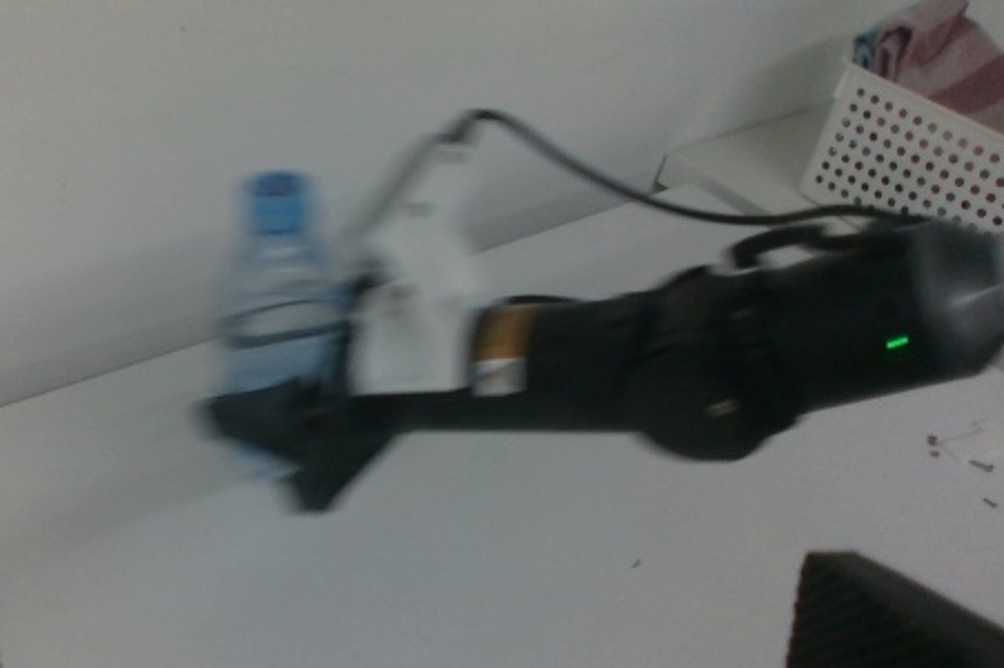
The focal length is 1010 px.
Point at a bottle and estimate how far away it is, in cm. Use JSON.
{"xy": [286, 310], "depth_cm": 45.8}
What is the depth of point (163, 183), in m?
0.69
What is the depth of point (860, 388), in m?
0.34
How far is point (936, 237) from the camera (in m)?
0.32
